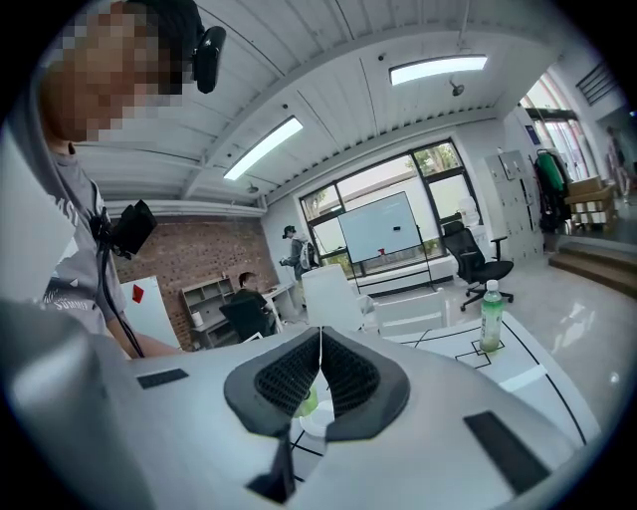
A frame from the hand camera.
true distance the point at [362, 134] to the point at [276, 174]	69.6 inches
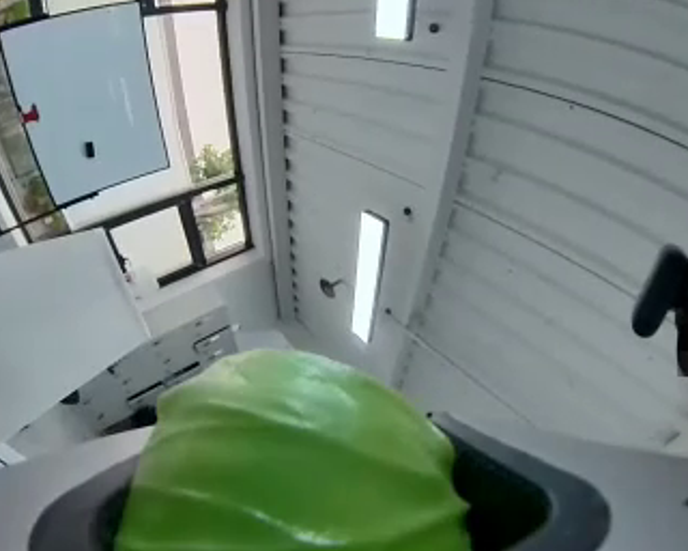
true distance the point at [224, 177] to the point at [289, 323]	89.9 inches
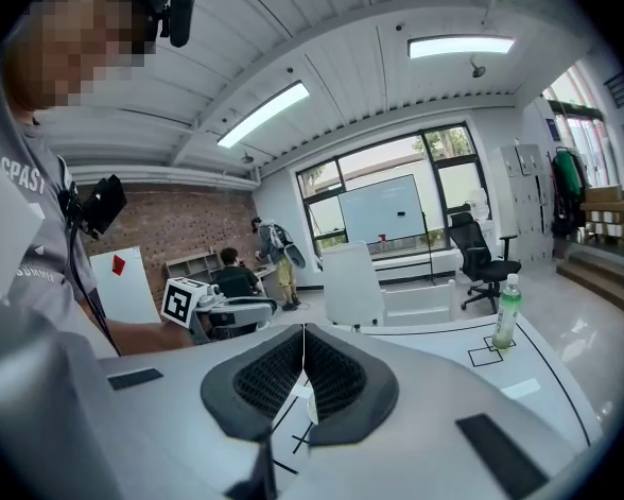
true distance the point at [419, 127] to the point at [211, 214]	159.6 inches
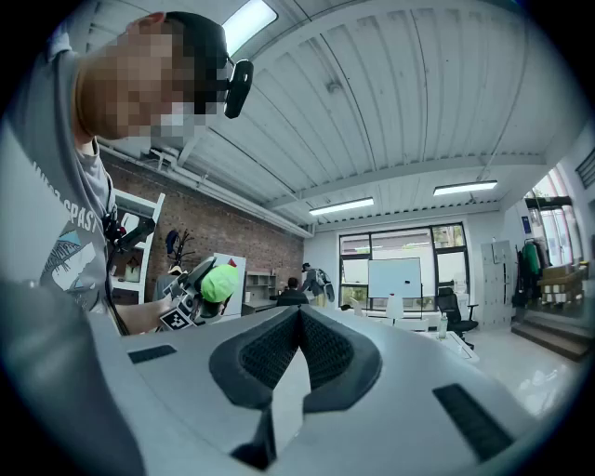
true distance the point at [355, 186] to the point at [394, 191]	39.4 inches
